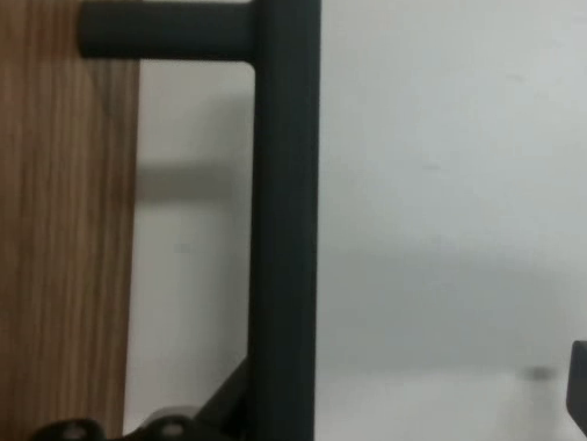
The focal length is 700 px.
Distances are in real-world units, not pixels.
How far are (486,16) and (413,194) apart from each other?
0.065m

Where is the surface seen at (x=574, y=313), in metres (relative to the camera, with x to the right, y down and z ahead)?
(0.088, 0.029, 0.221)

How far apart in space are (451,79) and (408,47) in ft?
0.059

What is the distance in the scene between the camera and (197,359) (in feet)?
0.745

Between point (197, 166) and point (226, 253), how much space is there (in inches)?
1.23

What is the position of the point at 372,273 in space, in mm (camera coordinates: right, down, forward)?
(26, 17, 227)

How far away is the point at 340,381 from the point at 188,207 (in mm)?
76

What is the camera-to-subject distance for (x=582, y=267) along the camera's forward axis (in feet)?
0.731

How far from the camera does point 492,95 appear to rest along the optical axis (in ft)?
0.764

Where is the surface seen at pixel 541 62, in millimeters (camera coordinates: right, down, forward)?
(81, -52, 233)

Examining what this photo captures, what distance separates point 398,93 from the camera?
23.5 centimetres

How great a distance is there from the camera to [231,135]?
23.7 centimetres

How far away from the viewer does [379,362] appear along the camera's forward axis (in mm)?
223

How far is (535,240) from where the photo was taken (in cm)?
22.5

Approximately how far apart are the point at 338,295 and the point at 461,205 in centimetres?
4.9

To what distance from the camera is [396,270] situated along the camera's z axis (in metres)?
0.226

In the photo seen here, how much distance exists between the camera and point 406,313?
22.4 cm

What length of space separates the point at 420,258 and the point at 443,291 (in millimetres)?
13
